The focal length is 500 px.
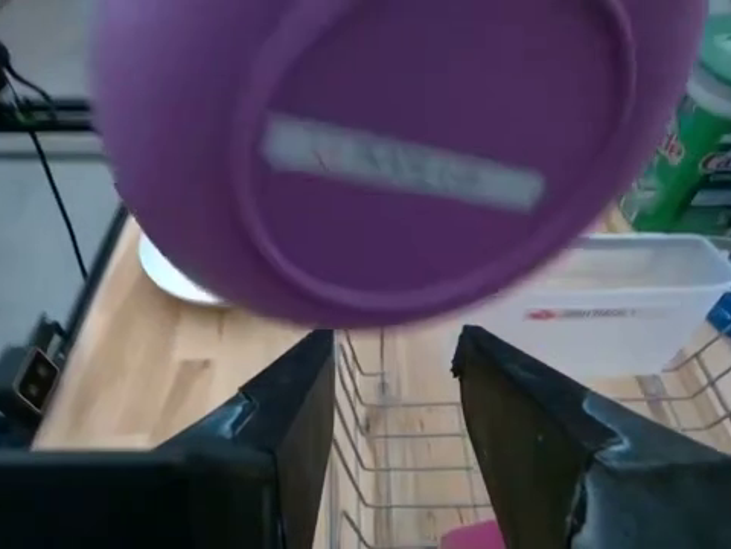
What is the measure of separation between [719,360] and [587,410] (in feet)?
1.65

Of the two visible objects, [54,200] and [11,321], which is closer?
[11,321]

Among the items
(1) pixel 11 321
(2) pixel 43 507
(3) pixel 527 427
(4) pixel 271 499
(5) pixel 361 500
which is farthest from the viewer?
(1) pixel 11 321

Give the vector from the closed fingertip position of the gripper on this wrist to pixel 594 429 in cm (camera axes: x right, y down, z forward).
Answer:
(2.2, 0.2, -4.6)

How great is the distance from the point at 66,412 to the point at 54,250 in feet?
4.27

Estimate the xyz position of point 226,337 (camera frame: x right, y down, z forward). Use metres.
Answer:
(-0.133, 0.060, 0.470)

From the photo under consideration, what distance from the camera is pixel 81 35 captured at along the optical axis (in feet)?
7.93

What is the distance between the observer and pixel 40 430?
403mm

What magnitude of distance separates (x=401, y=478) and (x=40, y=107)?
0.72m

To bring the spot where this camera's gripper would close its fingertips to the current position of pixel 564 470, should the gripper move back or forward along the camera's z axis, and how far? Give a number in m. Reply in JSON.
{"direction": "back", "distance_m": 0.044}

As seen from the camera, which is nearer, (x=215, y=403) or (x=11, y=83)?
(x=215, y=403)

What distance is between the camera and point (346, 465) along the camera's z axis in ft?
1.27

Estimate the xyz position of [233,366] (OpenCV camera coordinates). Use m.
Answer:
(-0.121, 0.084, 0.450)

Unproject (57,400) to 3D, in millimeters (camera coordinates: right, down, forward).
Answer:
(-269, 109, 422)

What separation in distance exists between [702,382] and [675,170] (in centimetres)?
21.0

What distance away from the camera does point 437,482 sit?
38.7cm

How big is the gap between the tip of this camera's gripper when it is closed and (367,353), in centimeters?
35.8

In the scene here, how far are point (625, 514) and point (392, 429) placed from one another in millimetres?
375

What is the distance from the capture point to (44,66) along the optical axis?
2.21 meters

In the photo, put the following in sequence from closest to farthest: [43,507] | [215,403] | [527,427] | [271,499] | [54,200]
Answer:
[43,507]
[271,499]
[527,427]
[215,403]
[54,200]

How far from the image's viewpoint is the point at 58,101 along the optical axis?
28.36 inches

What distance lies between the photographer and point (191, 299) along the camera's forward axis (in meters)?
0.49

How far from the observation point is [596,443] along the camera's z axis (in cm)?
6.1

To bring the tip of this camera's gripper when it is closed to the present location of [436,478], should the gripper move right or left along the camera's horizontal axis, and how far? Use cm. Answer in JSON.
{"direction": "right", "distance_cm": 4.8}

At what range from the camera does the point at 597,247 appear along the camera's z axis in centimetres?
35.2

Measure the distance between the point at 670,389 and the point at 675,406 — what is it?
1.7 centimetres

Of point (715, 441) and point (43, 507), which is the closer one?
point (43, 507)
